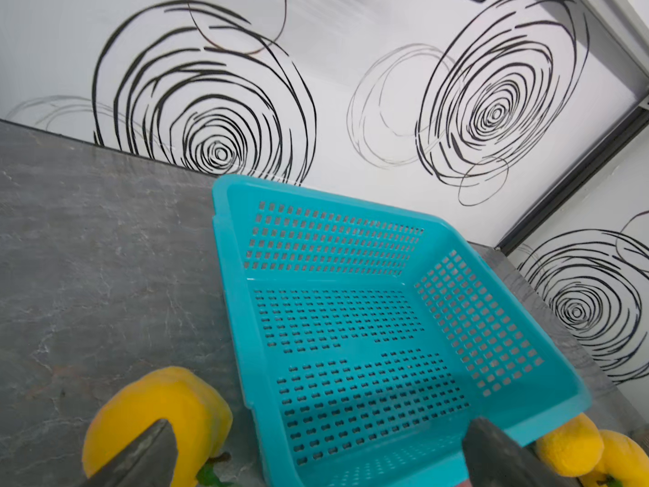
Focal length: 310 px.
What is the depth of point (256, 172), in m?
0.520
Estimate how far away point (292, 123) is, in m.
0.488
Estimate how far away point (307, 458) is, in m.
0.249
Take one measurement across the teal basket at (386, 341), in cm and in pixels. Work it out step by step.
Physical span ≈ 26.1 cm
Edge pixels: (281, 184), (454, 485)
Span in the image = sqrt((454 - 281)^2 + (485 - 184)^2) = 347 px
